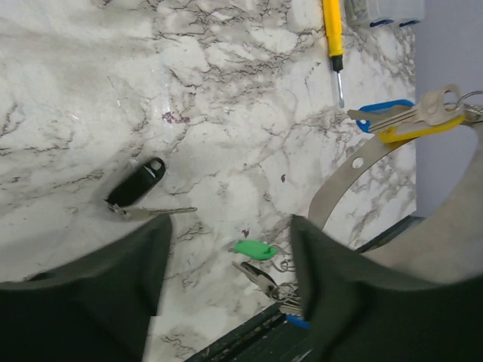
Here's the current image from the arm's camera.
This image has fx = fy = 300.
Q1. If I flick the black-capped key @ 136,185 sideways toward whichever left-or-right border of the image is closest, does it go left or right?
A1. Left

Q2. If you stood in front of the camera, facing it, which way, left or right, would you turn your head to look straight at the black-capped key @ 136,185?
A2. Right

